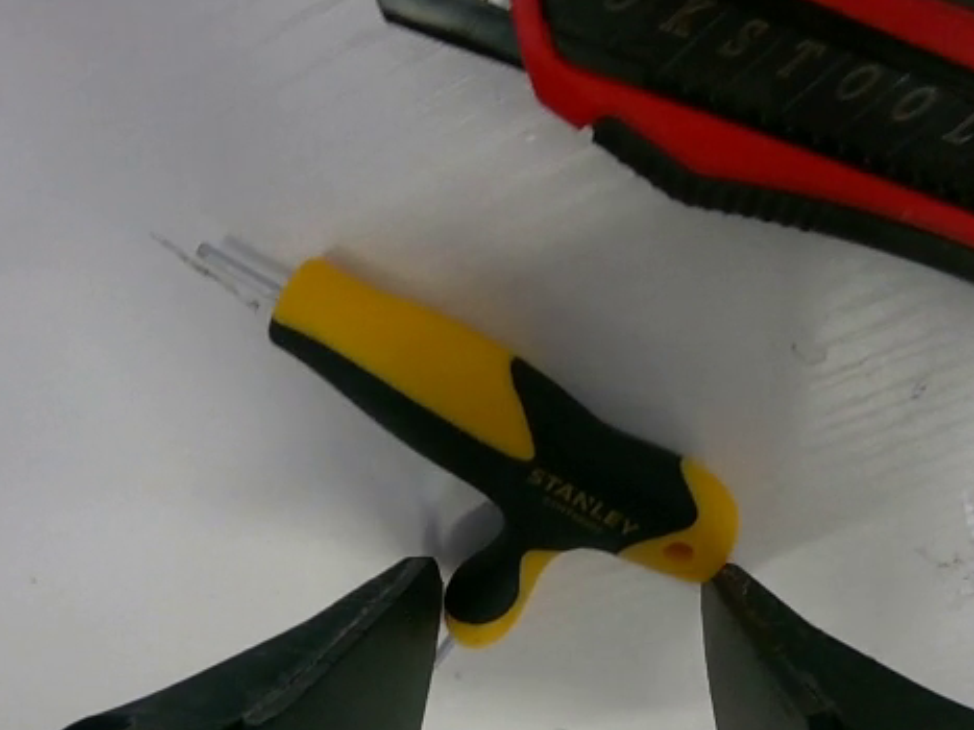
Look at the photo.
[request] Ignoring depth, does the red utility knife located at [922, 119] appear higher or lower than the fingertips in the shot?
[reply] Higher
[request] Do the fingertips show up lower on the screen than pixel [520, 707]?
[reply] No
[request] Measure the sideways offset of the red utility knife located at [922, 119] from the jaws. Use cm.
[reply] Right 4.1 cm
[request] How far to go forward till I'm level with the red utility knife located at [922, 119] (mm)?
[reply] About 7 mm
